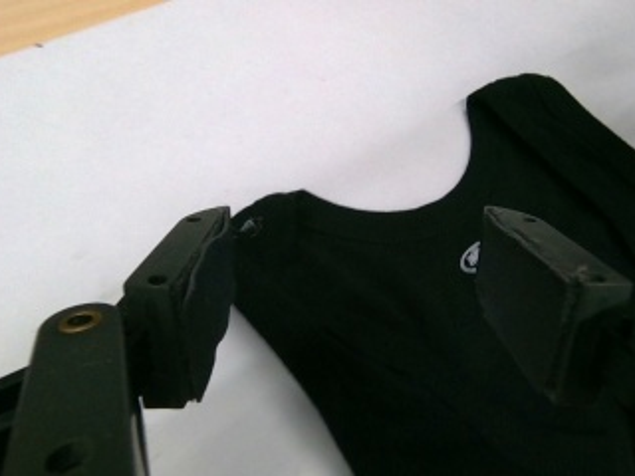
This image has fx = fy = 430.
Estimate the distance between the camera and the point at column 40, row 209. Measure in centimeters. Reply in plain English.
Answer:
It's roughly 18.0 centimeters from the lens.
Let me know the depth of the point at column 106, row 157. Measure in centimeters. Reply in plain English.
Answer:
Somewhere near 19.4 centimeters.
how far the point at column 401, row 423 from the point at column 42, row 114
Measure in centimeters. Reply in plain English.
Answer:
They're about 20.6 centimeters apart.
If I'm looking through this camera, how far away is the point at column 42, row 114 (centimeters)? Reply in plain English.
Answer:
I'd say 20.2 centimeters.
